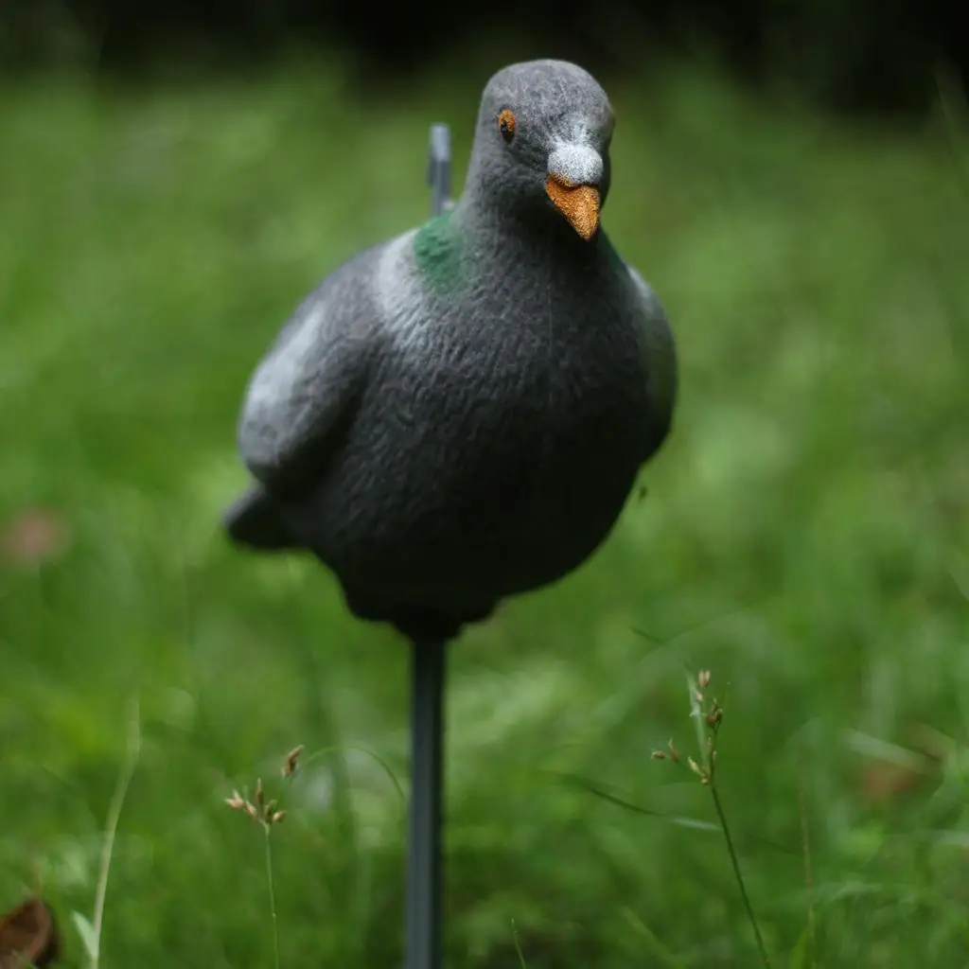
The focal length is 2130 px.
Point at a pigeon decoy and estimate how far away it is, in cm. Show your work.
Location: (467, 379)
Edges: (351, 607), (607, 98)
Apparent size = √((607 − 351)² + (607 − 98)²) = 570 px
True size ≈ 18.5 cm
Depth = focal length × true size / apparent size = 2130 × 18.5 / 570 = 69.1 cm
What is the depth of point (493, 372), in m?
0.675
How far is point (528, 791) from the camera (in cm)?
100.6
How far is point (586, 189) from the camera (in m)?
0.645
